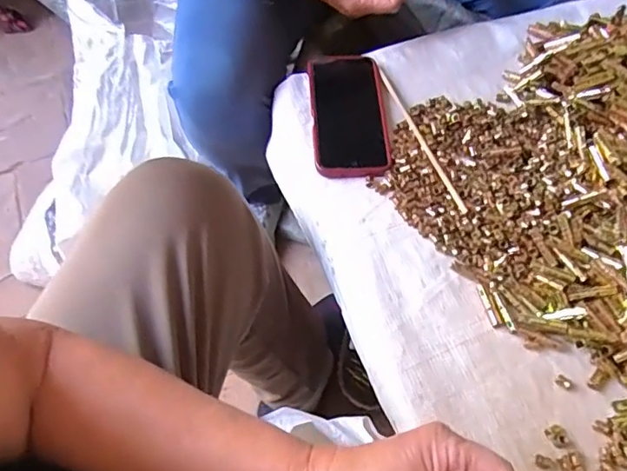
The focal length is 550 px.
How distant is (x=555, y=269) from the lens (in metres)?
0.493

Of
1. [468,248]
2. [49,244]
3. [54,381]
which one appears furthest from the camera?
[49,244]

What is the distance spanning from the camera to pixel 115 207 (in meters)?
0.481

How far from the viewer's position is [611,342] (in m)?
0.461

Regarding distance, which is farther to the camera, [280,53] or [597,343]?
[280,53]

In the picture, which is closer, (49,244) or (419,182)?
(419,182)

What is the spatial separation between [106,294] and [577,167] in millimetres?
466

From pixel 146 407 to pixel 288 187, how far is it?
298mm

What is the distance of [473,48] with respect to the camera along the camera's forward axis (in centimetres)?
65.2

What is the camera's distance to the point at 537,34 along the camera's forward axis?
0.641 meters

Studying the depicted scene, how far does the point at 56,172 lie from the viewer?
87.9 centimetres

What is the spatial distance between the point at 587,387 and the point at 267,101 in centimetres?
43.9

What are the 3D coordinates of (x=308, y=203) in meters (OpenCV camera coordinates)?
(-0.005, -0.033, 0.564)

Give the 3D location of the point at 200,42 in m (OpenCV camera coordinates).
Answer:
(-0.133, -0.227, 0.643)

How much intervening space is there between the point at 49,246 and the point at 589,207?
2.491 feet

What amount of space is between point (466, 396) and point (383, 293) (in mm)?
113

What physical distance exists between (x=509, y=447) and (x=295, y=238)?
59.6 centimetres

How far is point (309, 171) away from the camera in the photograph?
56.8cm

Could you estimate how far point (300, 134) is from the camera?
1.936 ft

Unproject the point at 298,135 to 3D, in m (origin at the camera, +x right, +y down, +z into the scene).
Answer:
(-0.016, -0.108, 0.592)

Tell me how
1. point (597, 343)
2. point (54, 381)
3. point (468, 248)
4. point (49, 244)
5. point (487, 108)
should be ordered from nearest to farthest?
point (54, 381)
point (597, 343)
point (468, 248)
point (487, 108)
point (49, 244)

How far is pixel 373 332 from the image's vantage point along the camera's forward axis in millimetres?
497
